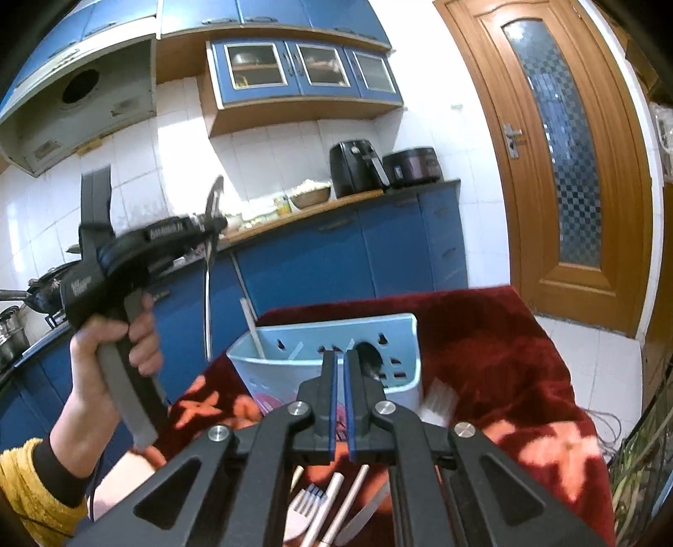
Find the distance between pixel (553, 365) and the camera. Report lengths in mm. Tell me briefly.
=> Pixel (553, 365) sits about 212 mm away.
Distance of the holder at pixel (404, 337) from the lens (mm)? Tell me briefly.
=> 236 mm.
Check if pixel (238, 191) is closer to camera than the pale straw-like stick at pixel (253, 328).
=> No
Next: the red flowered cloth at pixel (505, 358) or the fork at pixel (305, 505), which is closer to the camera? Tell me briefly.
=> The fork is in front.
For pixel (376, 145) and pixel (415, 85), how much farther from the camera is the first (mm)? Tell me briefly.
=> by 417 mm
Which of the two, pixel (528, 157) or pixel (493, 267), is further from the camera? Tell me briefly.
=> Looks like pixel (493, 267).
